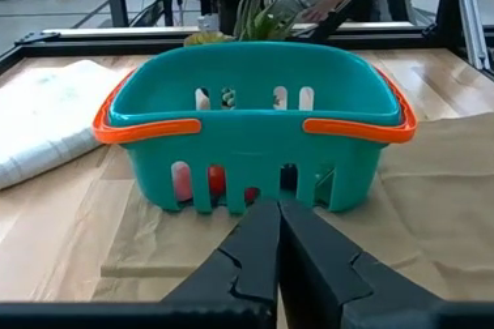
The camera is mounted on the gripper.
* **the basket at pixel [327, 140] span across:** 0.221m
